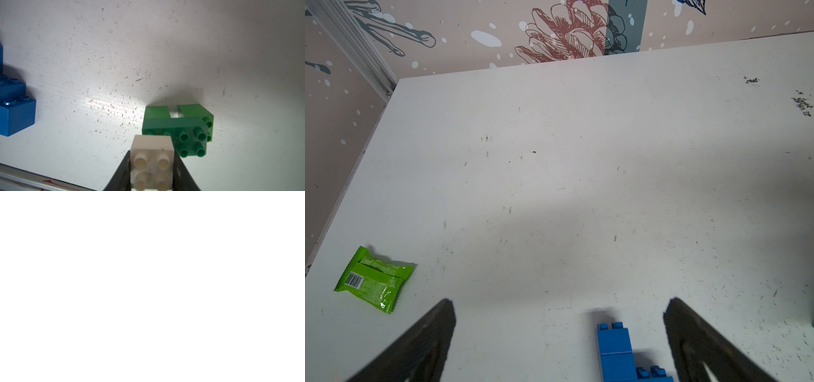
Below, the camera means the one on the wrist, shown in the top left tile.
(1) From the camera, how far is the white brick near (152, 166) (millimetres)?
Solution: 76
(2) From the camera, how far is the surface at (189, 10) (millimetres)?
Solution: 130
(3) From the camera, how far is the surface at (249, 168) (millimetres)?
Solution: 180
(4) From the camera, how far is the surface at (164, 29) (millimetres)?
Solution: 134
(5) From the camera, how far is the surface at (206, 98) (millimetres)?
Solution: 154
